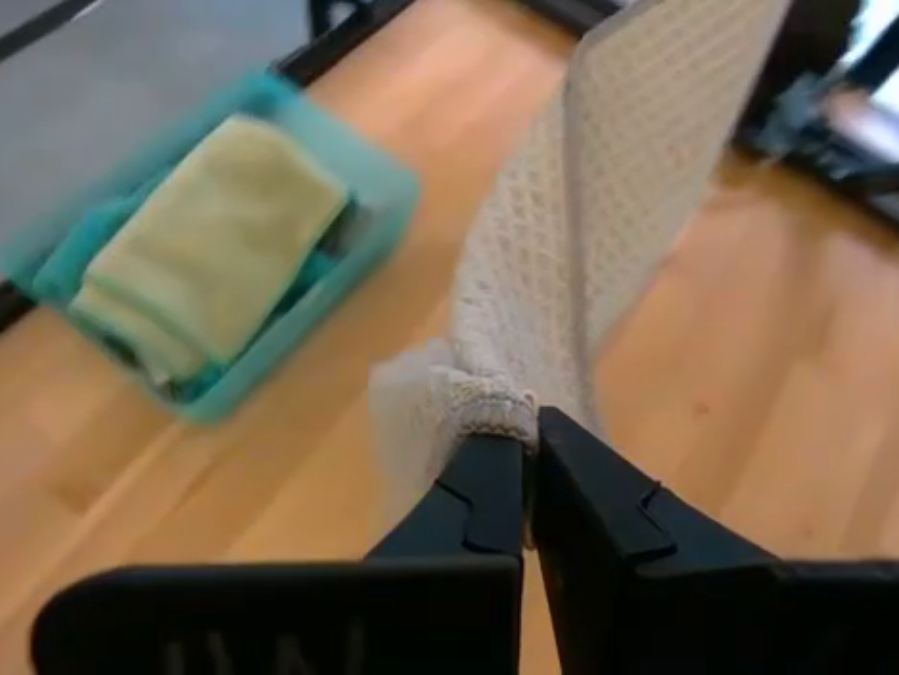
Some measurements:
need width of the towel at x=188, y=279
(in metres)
It measures about 0.109 m.
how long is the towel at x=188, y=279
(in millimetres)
Around 188 mm, longest side.
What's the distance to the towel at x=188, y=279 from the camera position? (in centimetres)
About 41.3 cm from the camera.
